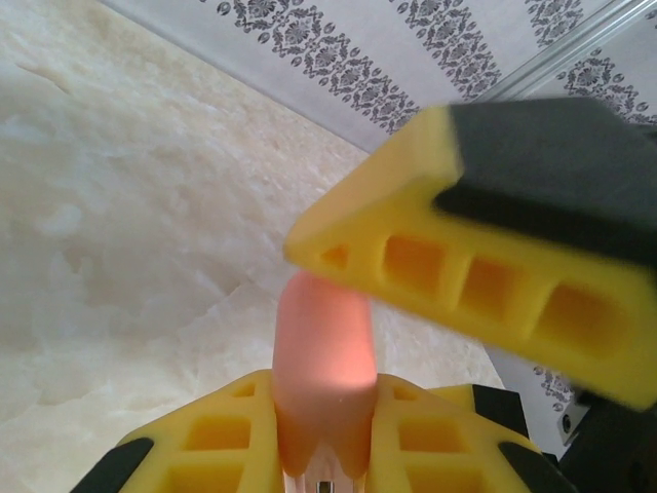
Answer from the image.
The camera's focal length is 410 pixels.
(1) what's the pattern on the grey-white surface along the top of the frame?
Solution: It has bands of dark, ornate floral motifs on a pale background.
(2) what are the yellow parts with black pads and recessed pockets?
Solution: They look like the fingers of the gripper.
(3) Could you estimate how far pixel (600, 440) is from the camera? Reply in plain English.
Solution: Relative to the camera, pixel (600, 440) sits at a depth of 4.0 inches.
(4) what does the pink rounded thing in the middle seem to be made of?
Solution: Looks like smooth plastic or rubber.
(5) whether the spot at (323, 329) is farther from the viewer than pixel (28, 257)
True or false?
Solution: False
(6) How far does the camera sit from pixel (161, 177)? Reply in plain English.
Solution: Along the camera's viewing axis, pixel (161, 177) is 11.1 inches out.
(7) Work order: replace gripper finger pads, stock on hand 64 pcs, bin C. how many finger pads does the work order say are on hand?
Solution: 64 pcs
